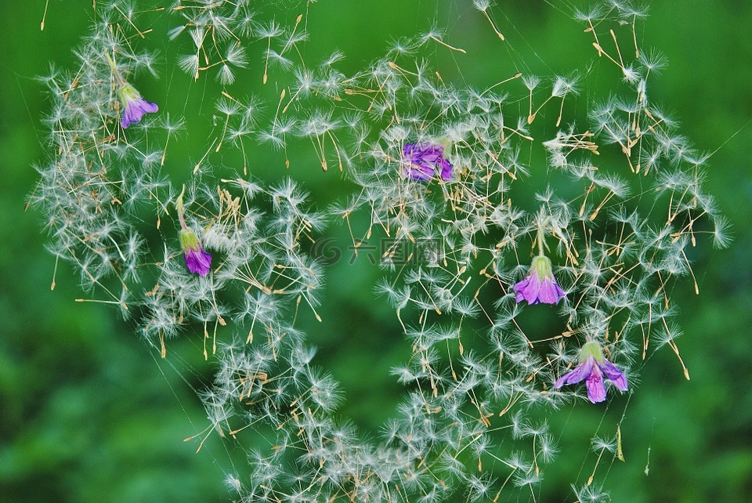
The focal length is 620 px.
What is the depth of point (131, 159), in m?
0.153
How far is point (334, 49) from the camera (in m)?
0.150
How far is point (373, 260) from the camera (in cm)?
15.2
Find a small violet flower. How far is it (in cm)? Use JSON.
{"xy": [192, 244], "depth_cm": 14.7}
